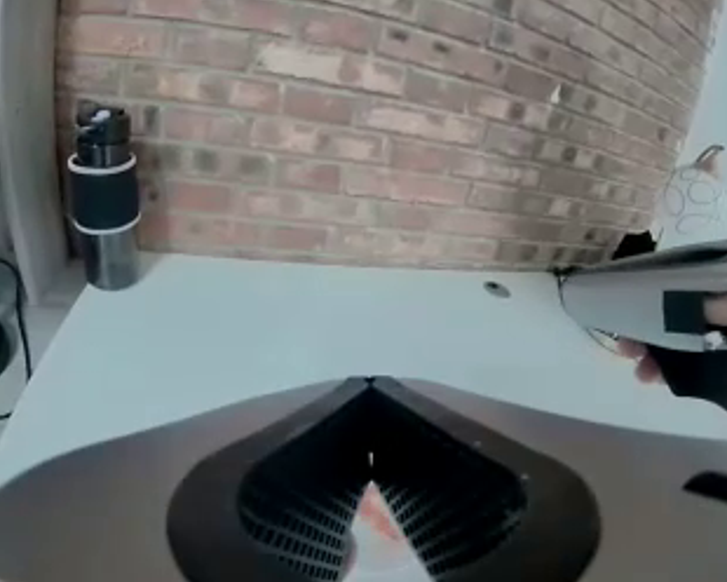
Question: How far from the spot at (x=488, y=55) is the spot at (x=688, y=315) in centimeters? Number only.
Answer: 53.8

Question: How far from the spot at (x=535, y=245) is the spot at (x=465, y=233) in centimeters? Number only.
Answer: 20.2

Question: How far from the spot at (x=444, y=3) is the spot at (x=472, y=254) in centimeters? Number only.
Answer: 48.3

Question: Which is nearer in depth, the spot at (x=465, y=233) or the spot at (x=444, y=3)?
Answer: spot at (x=444, y=3)

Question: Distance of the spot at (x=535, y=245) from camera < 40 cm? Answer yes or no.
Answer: No

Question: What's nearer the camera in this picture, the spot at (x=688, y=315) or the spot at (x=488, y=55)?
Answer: spot at (x=688, y=315)

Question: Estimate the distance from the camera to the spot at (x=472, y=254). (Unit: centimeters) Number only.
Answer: 72.3

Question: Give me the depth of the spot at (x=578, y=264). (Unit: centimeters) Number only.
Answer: 83.9

